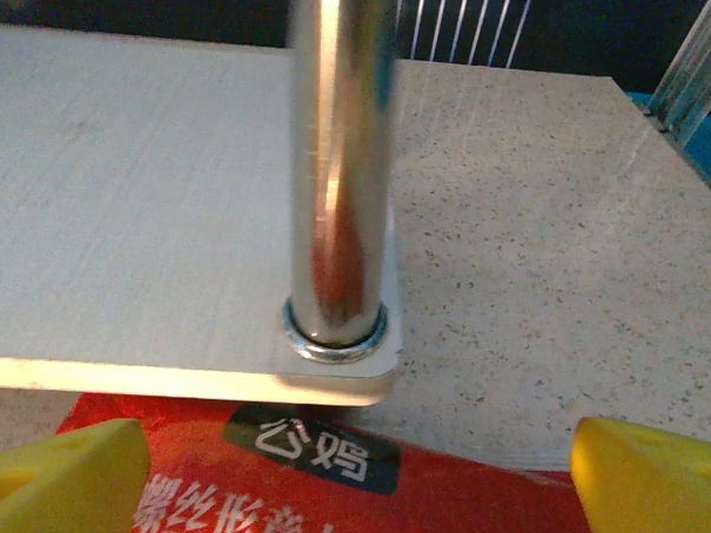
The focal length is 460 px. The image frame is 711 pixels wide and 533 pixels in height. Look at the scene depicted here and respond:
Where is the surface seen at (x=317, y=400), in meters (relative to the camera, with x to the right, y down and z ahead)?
(-0.011, 0.038, 0.130)

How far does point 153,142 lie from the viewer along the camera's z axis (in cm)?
18.8

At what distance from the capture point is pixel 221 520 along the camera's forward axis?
113 mm

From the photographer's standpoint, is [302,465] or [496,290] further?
[496,290]

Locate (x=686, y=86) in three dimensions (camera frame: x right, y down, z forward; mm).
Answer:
(308, -167, 428)

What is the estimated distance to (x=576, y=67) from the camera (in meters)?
0.45

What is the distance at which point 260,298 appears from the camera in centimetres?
13.8

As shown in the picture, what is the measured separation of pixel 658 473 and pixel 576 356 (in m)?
0.15

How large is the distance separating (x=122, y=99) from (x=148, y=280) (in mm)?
116

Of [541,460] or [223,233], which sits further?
[541,460]

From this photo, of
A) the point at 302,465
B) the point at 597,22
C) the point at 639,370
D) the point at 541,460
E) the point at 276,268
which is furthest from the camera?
the point at 597,22

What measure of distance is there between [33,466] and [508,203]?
272mm

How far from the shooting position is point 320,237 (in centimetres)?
10.8

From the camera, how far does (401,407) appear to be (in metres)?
0.19

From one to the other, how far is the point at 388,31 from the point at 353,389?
0.293ft

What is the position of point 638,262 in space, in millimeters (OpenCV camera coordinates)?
(162, -2, 262)

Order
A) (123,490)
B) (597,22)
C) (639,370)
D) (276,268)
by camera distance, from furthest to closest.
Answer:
(597,22), (639,370), (276,268), (123,490)

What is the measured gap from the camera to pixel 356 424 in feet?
0.59

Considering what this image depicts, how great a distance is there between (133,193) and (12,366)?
71 mm

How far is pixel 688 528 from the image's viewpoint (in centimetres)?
6.3

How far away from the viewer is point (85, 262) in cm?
14.1
